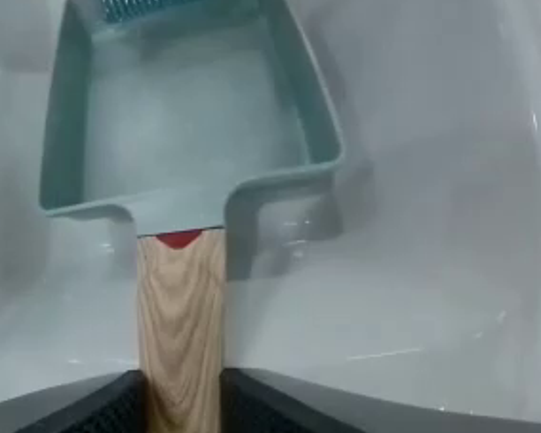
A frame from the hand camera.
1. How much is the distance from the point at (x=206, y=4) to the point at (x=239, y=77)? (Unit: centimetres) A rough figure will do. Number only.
8
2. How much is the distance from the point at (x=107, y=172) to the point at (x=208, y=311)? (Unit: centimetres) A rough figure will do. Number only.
11
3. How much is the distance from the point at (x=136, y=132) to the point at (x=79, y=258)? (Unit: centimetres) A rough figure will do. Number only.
9
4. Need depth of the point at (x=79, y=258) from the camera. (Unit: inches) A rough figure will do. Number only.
6
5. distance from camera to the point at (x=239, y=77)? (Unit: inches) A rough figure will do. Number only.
7
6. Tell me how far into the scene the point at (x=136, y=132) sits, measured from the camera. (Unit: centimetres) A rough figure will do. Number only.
17
